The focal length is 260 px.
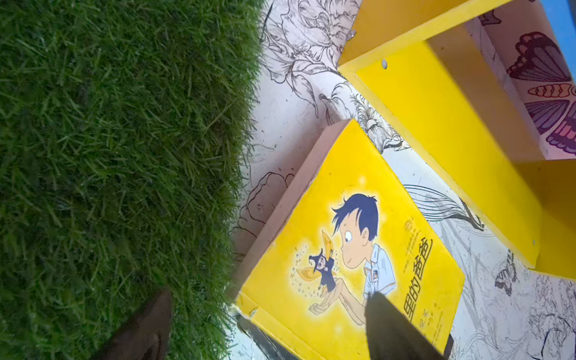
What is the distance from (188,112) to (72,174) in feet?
0.193

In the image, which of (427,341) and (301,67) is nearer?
(427,341)

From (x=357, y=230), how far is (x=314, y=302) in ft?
0.182

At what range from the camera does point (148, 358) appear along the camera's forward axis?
0.264 ft

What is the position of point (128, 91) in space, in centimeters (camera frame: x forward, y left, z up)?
(12.3, 8.0, 4.1)

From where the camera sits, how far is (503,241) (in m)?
0.432

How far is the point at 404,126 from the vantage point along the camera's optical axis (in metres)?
0.282

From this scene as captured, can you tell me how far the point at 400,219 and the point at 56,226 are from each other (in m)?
0.223

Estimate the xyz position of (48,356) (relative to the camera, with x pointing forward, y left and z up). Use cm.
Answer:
(10.8, 10.0, -6.9)

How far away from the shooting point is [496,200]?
1.320 feet

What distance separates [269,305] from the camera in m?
0.158

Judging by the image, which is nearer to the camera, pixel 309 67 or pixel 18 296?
pixel 18 296

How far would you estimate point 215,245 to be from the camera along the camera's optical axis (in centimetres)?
13.9

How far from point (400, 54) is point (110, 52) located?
27.1 centimetres

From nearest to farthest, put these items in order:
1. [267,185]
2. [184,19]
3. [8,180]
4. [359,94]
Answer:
[8,180] < [184,19] < [267,185] < [359,94]

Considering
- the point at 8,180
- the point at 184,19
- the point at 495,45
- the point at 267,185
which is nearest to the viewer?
the point at 8,180

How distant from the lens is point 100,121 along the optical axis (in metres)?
0.117

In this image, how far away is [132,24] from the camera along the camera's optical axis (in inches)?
4.82

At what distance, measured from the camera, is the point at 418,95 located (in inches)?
11.70

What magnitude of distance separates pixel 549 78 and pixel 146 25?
2.174 feet

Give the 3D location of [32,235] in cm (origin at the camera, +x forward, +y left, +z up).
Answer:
(10.5, 10.8, -2.2)

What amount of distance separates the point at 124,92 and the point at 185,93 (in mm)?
29

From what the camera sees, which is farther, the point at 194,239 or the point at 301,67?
the point at 301,67
